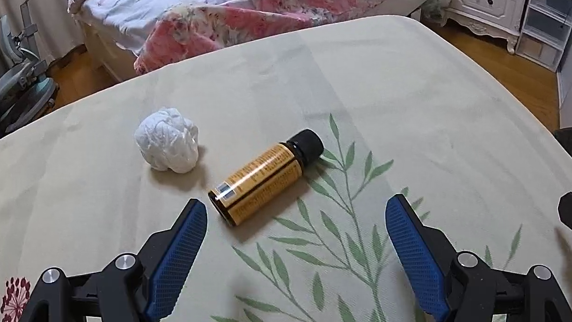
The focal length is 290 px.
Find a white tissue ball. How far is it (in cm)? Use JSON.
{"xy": [165, 136], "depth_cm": 16.5}
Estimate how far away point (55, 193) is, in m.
0.178
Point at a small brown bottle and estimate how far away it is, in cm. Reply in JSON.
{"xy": [253, 185], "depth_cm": 14.7}
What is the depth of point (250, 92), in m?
0.240
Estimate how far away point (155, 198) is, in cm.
17.1
